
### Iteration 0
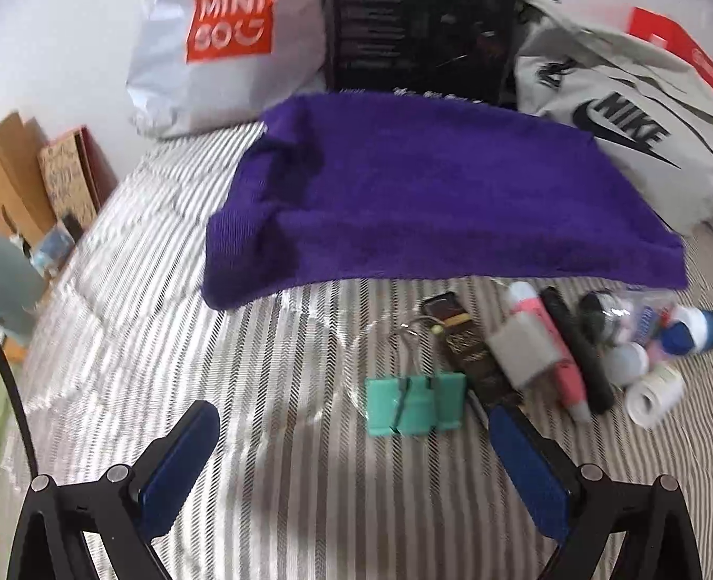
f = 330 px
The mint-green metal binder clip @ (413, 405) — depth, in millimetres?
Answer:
126
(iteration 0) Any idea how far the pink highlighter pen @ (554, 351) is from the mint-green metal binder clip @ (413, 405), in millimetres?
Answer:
71

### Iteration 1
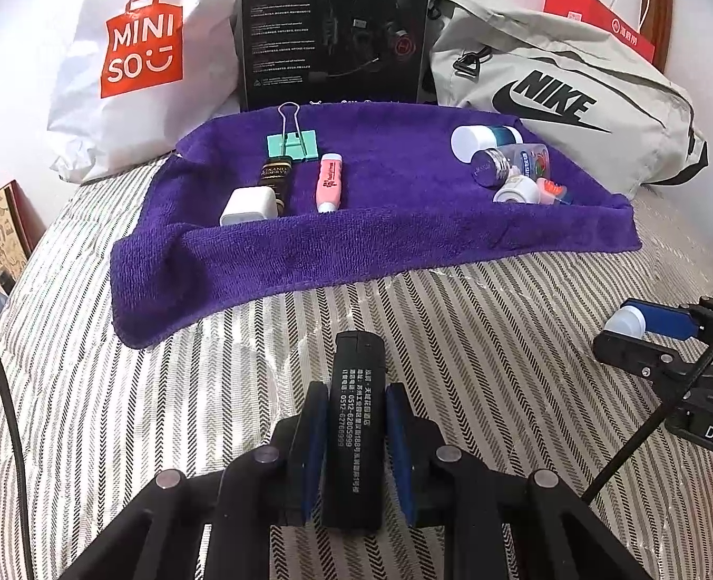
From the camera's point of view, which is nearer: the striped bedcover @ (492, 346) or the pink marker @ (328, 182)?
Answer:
striped bedcover
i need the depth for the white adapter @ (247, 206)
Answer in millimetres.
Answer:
164
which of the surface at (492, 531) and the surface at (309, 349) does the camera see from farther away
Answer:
surface at (309, 349)
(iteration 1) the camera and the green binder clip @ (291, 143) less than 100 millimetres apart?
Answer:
Nope
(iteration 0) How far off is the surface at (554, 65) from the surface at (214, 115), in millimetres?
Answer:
406

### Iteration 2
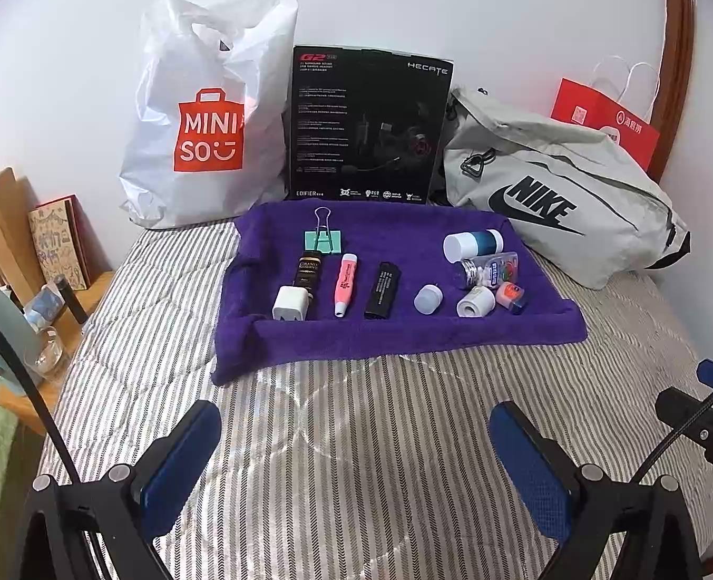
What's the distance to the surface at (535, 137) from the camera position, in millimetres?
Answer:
375
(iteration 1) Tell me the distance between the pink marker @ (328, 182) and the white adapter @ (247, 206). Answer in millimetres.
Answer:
66
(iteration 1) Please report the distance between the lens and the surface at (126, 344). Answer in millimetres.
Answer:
122
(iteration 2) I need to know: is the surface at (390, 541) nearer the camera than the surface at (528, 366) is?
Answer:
Yep
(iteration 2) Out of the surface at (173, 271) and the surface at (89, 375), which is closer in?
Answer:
surface at (89, 375)
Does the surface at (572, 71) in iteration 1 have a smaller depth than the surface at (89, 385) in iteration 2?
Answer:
Nope
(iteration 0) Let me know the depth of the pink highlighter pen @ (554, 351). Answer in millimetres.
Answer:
128
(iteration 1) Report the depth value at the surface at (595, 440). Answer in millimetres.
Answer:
108
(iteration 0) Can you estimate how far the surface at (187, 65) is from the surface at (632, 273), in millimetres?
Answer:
435
